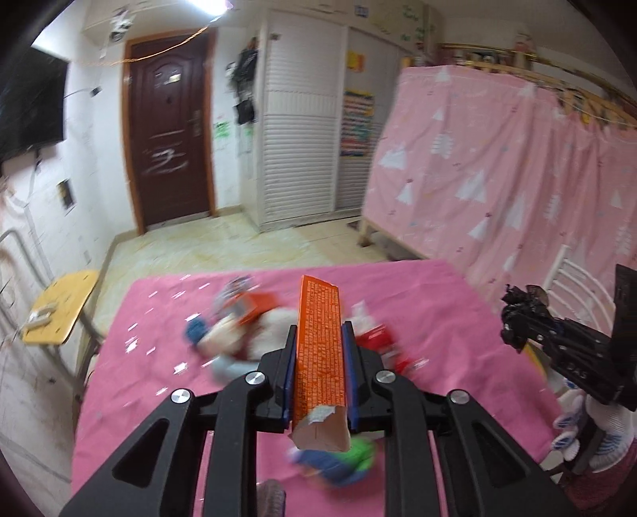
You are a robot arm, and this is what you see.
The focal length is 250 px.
From the camera's point of view, which is nearer: the surface at column 330, row 125 or the surface at column 287, row 479?
a: the surface at column 287, row 479
b: the surface at column 330, row 125
-> a: the surface at column 287, row 479
From this vantage point, how far off is the surface at column 270, row 477?
a: 0.07 metres
b: 0.27 metres
c: 0.14 metres
-> c: 0.14 metres
Range to the surface at column 287, row 111?
a: 2.54 metres
b: 1.59 metres
-> b: 1.59 metres
Is it the case that the surface at column 121, row 214 is closer to the camera than the surface at column 405, row 88?
a: Yes
b: No
-> b: No
how far away is the surface at column 255, row 400 from the camera in this shot
a: 0.02 metres
b: 0.07 metres
c: 0.05 metres
d: 0.03 metres
-> b: 0.07 metres
How far do you reckon the surface at column 287, row 479 is from the surface at column 287, row 111?
a: 2.04 metres
b: 1.16 metres
c: 0.66 metres
-> a: 2.04 metres
